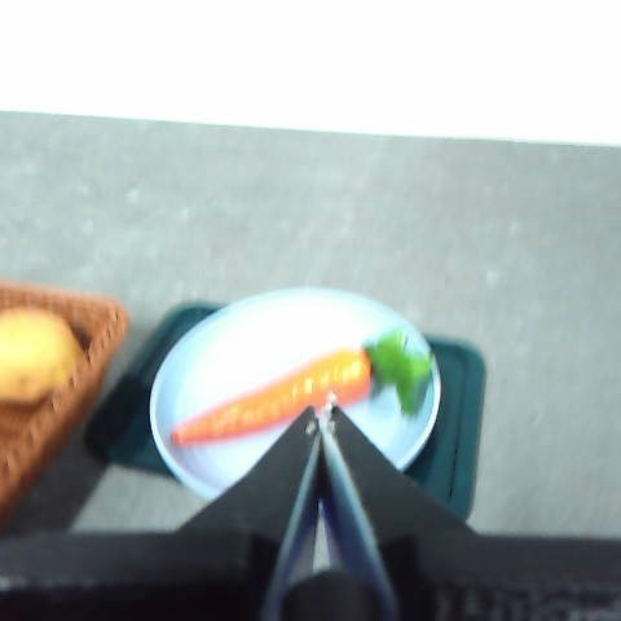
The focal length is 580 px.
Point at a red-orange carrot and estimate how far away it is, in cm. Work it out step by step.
Pixel: (340, 374)
Opposite edges: (172, 434), (371, 368)
Size in pixels = √((371 - 172)² + (434 - 368)²) = 210 px
Physical size ≈ 13.8 cm
Depth = focal length × physical size / size in pixels = 580 × 13.8 / 210 = 38.1 cm
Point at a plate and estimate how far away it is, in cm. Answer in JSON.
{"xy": [265, 335], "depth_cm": 45.9}
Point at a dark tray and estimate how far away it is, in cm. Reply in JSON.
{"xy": [119, 436], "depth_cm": 40.8}
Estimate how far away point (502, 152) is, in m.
0.685
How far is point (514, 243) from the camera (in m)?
0.551
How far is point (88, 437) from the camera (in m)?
0.407
